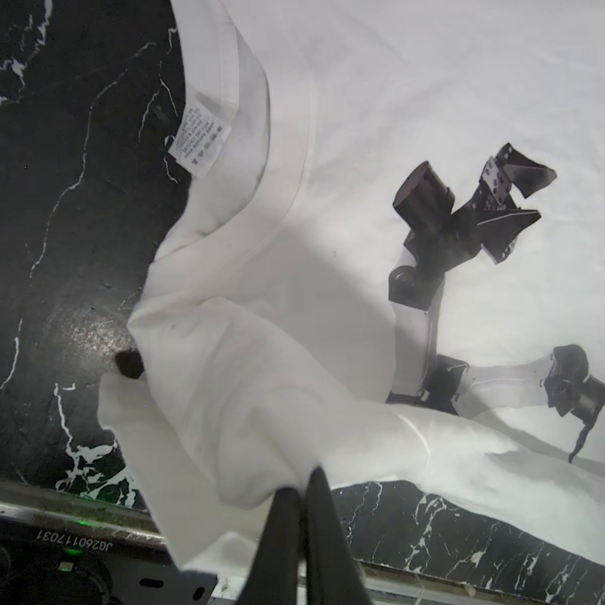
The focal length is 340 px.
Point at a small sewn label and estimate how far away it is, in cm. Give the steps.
Position in the image: (201, 135)
Opposite edges: (183, 166), (211, 111)
Apparent size = √((211 - 183)² + (166 - 111)²) = 62 px
True size ≈ 3.2 cm
Depth = focal length · true size / apparent size = 340 · 3.2 / 62 = 17.5 cm
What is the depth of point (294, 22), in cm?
18.4
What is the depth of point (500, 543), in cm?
33.9
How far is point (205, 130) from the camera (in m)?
0.183
